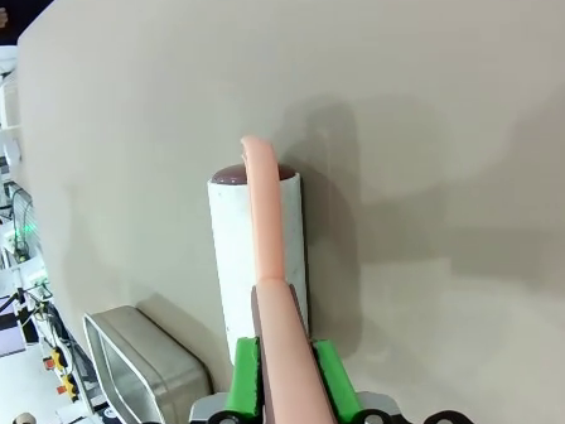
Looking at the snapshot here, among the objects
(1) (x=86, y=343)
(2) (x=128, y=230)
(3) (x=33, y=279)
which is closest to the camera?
(2) (x=128, y=230)

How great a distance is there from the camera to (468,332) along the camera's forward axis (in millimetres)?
175

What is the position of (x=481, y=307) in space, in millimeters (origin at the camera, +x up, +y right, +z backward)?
(-37, 80, -169)

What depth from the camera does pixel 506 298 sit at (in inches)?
6.26

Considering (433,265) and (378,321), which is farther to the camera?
(378,321)

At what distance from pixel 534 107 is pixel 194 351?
333 mm

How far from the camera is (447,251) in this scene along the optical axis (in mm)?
176

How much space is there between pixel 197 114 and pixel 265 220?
143 millimetres

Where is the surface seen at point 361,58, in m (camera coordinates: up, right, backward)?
(0.067, 0.033, -0.189)

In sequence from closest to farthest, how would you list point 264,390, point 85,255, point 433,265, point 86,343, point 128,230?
point 264,390 → point 433,265 → point 128,230 → point 85,255 → point 86,343

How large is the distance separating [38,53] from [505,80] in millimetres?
686

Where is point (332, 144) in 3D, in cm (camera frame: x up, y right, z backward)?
(3.2, 2.3, -21.3)

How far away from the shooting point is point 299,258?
0.747ft

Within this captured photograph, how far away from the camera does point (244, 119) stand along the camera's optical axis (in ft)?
0.85

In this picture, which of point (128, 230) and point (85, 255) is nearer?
point (128, 230)

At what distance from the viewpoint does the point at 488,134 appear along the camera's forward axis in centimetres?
15.3

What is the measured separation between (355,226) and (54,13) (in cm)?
53.1

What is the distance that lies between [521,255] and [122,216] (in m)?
0.38

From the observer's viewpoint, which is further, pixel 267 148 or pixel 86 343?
pixel 86 343

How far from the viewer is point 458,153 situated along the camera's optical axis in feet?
0.54

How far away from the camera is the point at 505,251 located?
0.16 meters

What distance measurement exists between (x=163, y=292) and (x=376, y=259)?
0.837 feet

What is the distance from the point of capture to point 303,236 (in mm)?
234
